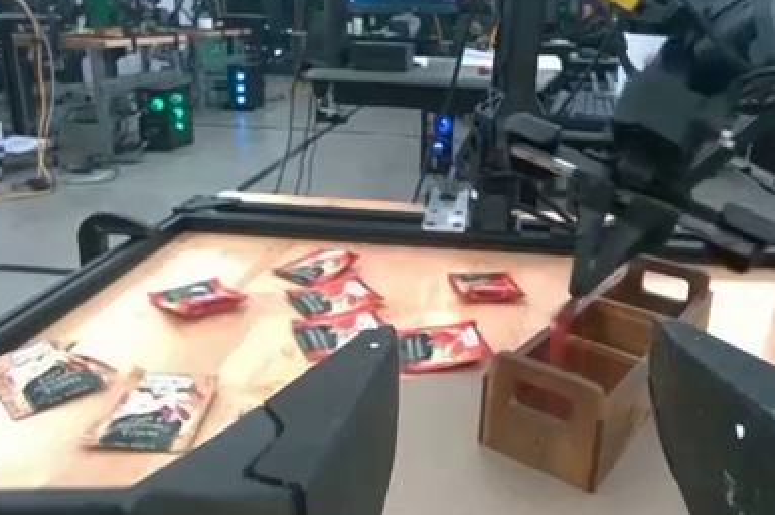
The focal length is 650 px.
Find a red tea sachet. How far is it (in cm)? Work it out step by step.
Location: (478, 286)
Endpoints: (451, 286), (518, 286)
Size in pixels = 518 − 451 = 67 px
Physical size ≈ 6.5 cm
Depth = focal length × physical size ÷ size in pixels = 650 × 6.5 ÷ 67 = 63.1 cm
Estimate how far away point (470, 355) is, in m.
0.506
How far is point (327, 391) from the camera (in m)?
0.078
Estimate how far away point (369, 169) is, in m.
4.026
